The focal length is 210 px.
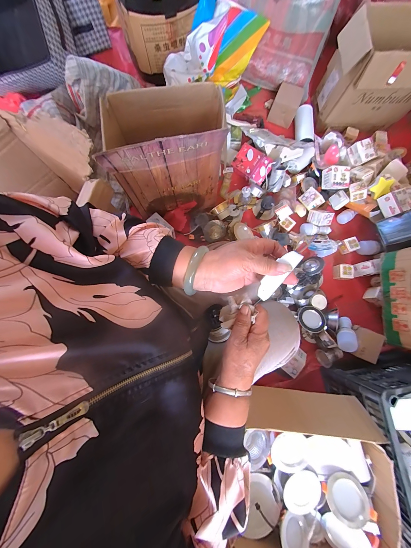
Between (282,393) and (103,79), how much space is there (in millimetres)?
1194

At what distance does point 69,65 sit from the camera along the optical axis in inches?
28.30

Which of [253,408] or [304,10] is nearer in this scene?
[253,408]

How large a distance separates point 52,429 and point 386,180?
3.718ft

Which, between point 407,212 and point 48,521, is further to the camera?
point 407,212

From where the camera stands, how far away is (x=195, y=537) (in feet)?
0.74

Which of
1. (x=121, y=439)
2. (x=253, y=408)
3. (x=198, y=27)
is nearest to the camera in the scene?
(x=121, y=439)

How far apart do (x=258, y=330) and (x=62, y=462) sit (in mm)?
236

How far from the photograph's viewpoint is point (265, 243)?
0.30 m

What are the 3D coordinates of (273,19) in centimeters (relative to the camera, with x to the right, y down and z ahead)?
(28.9, -108.2, 87.9)

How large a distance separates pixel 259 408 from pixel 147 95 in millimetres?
919

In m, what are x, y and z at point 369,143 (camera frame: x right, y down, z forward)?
(0.664, -0.529, 0.839)

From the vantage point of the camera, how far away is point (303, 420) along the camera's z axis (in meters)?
0.51

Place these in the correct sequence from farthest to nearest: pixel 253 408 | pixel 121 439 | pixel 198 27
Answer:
pixel 198 27, pixel 253 408, pixel 121 439

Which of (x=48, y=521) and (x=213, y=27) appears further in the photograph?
(x=213, y=27)

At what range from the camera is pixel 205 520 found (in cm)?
23.0

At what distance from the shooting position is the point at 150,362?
0.21 meters

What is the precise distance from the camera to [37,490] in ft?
0.40

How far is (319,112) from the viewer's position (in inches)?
37.08

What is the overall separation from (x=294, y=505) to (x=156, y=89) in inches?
46.81

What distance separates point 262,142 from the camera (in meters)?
0.82

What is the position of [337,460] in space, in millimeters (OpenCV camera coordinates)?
(368, 518, 574)

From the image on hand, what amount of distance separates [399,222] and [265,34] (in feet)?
3.04
